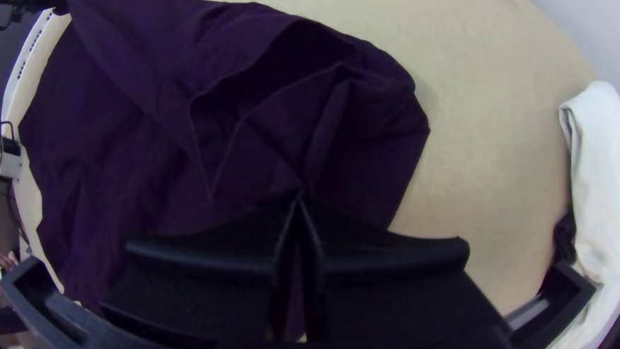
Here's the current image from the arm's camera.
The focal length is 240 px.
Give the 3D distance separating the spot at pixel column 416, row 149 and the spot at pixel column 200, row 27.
Around 0.192 metres, point to point.
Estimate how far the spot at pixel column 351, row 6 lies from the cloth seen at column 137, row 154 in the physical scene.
Somewhere around 0.230 metres.
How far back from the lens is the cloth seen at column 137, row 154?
That's 0.175 metres.
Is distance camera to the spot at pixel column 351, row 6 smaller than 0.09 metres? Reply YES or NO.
NO
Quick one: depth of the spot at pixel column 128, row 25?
Estimated at 0.181 metres.
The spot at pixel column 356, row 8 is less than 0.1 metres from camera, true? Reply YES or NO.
NO
